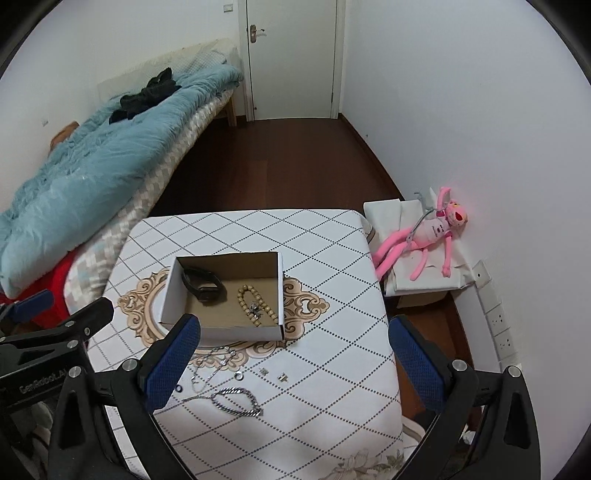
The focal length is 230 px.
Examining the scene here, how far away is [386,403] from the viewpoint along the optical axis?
0.262 meters

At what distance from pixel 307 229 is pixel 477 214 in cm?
61.1

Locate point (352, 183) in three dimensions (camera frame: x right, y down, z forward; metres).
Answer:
(0.365, -0.415, 1.337)

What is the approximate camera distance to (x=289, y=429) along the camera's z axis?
245 mm

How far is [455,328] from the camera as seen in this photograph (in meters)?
0.698

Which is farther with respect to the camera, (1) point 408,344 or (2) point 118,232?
(2) point 118,232

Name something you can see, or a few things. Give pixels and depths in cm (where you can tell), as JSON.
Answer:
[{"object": "open cardboard box", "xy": [278, 295]}, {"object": "door", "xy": [291, 55], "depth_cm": 149.1}, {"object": "table", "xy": [325, 258], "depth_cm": 42.8}, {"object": "pink plush toy", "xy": [428, 236], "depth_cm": 72.2}, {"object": "silver chain bracelet", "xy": [236, 400]}, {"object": "black watch band", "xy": [201, 284]}]

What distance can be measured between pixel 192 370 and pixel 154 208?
121.9cm

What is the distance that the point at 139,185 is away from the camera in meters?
0.576

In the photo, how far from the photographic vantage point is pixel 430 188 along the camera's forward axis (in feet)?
2.662

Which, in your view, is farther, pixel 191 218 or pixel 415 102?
pixel 415 102

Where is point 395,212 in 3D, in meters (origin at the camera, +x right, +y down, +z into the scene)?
(0.411, -0.156, 0.847)

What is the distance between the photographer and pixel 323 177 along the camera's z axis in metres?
1.370

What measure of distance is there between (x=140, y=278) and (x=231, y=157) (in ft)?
4.528

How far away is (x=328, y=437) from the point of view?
236 mm

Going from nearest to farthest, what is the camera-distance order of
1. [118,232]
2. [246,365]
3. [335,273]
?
[246,365] < [335,273] < [118,232]

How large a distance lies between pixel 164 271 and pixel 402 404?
0.841m

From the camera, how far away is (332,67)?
1.593 meters
